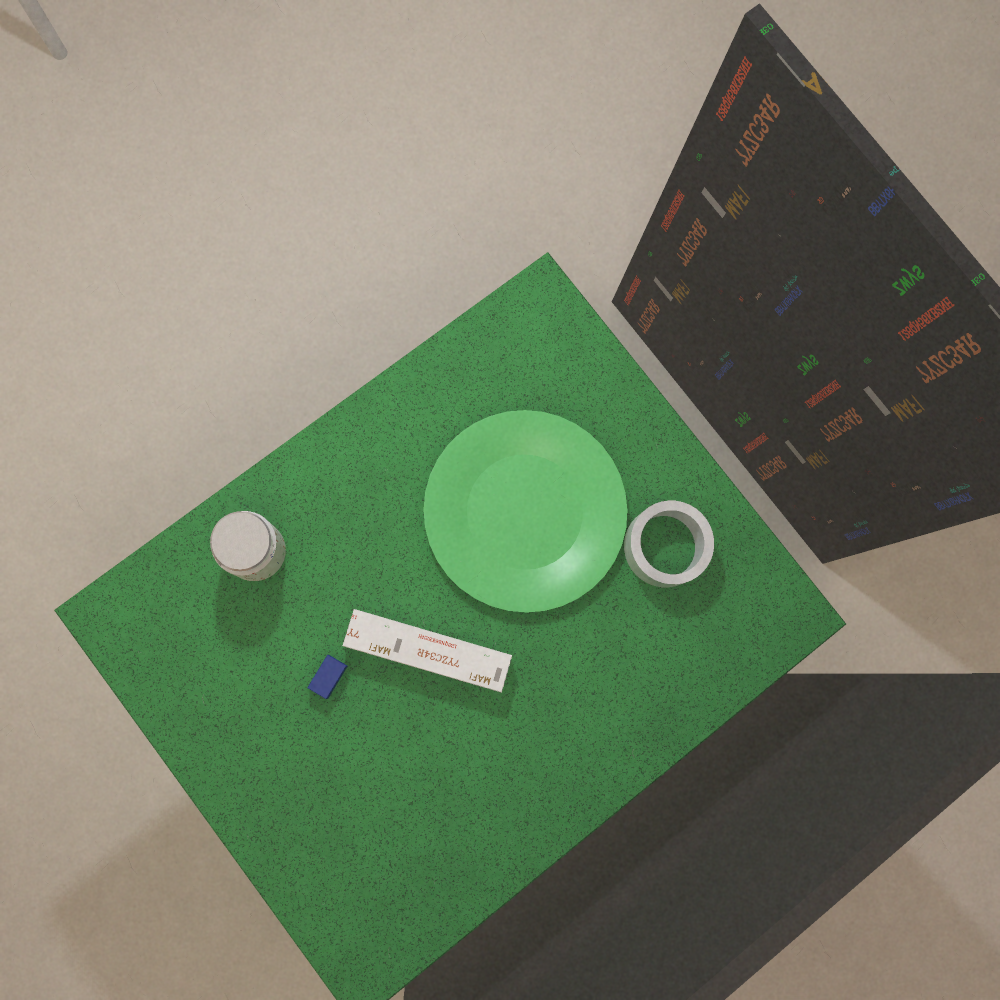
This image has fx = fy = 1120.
camera to point (388, 625) distance pls 1.3 metres
camera to the block at (327, 677) distance pls 1.3 metres
camera to point (283, 610) distance pls 1.3 metres
camera to the box at (427, 650) distance pls 1.3 metres
camera to point (83, 600) distance pls 1.3 metres
